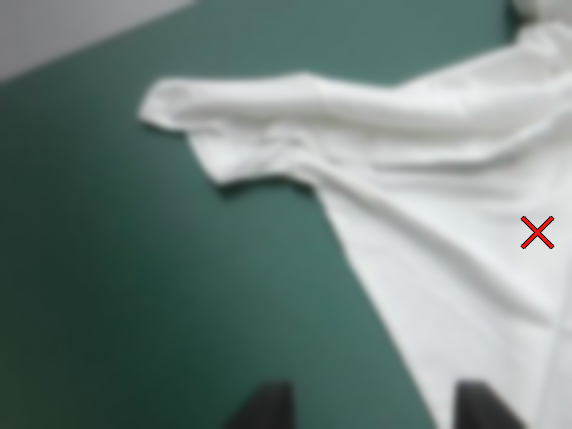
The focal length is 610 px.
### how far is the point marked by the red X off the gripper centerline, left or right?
Right: 0.138 meters

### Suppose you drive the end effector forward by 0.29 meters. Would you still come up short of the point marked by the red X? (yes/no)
Yes

